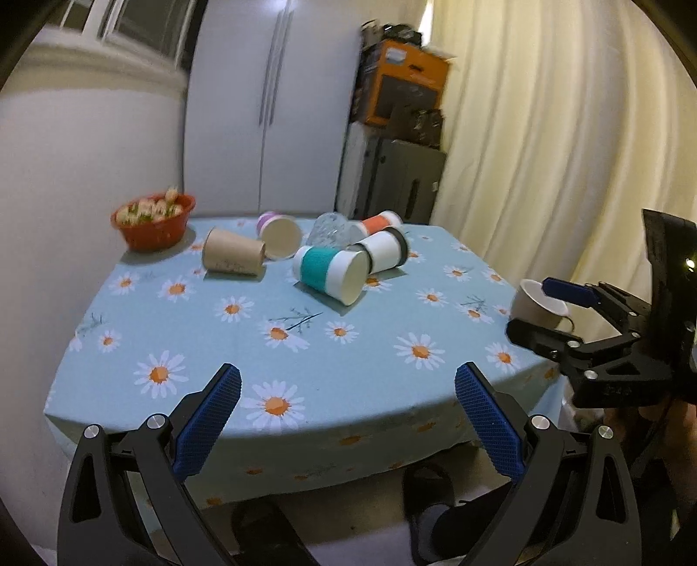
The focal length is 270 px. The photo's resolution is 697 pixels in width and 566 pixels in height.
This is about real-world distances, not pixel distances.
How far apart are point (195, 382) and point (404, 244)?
37.3 cm

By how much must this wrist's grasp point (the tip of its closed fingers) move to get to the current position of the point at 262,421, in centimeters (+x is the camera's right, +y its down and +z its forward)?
(-7.9, 8.3, 8.3)

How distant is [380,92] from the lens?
1150mm

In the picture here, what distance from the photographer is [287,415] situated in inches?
8.82

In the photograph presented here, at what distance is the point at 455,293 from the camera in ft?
1.496

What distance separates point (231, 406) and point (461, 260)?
23.03 inches

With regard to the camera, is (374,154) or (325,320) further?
(374,154)

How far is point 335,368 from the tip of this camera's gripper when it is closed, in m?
0.161

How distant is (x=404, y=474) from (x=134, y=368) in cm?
60.8

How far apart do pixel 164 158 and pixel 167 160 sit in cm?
3.8

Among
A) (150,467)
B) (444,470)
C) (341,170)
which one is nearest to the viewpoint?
(150,467)

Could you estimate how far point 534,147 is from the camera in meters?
0.761

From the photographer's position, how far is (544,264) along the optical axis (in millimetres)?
804

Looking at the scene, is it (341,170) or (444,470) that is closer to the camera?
(444,470)

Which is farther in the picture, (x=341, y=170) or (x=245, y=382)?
(x=341, y=170)

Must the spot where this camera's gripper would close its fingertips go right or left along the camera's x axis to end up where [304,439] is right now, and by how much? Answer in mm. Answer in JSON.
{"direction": "left", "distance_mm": 43}

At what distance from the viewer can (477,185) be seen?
109.2 centimetres

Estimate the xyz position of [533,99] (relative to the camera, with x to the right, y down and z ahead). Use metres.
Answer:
(0.731, -0.763, 0.671)

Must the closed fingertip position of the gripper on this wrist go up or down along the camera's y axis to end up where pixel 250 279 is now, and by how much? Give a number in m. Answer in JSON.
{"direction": "up", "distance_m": 0.052}

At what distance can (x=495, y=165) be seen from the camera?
0.988 meters

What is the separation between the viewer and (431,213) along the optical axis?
1.404m

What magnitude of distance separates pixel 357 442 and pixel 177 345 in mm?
232

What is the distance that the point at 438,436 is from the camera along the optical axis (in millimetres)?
347

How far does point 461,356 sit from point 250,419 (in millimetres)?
262

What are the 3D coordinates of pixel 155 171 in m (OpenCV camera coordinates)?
(-0.940, -0.581, 0.957)

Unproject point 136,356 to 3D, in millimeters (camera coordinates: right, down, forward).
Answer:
(-243, 75, 228)

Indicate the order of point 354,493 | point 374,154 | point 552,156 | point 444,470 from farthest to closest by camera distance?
point 374,154
point 552,156
point 444,470
point 354,493
